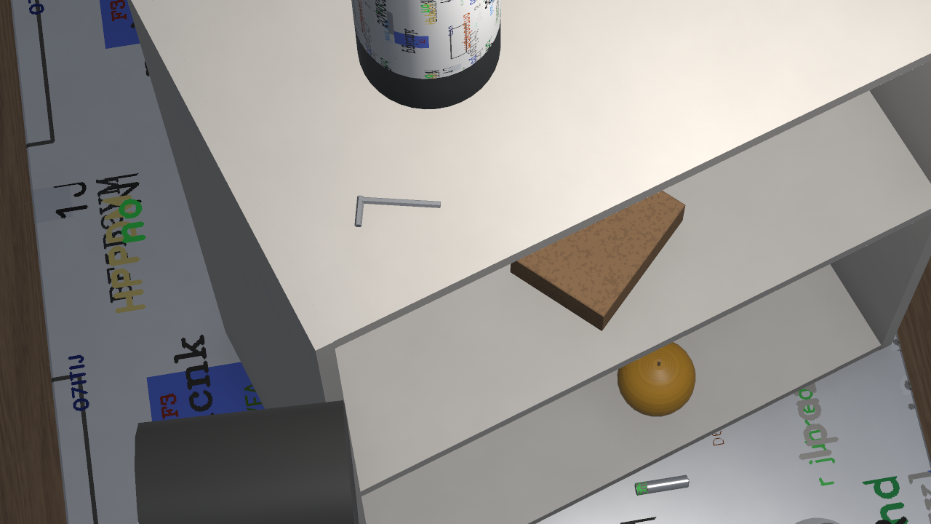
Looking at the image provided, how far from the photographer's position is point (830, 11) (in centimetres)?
141.9

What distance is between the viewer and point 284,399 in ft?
5.600

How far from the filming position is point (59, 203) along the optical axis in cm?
203.2

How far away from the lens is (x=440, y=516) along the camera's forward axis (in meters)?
1.905

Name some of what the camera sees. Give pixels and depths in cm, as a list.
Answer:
- box [603,258]: 164.2 cm

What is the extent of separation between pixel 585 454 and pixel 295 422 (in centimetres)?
72.5

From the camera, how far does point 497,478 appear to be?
6.288ft

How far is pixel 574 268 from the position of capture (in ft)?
5.379

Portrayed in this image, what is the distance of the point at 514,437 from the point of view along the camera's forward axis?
193.1 centimetres

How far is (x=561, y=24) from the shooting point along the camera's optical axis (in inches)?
55.79

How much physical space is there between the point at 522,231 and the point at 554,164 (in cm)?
4.8

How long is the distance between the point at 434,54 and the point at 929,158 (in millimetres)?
497

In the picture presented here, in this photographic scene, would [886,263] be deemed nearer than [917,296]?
Yes

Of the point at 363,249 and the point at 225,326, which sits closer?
the point at 363,249

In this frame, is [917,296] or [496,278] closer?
[496,278]

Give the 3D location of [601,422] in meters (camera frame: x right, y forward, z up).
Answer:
(0.114, 1.935, -0.135)

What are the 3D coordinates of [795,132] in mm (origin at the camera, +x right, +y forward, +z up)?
(245, 1712, 97)

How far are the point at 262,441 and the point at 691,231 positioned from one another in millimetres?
549
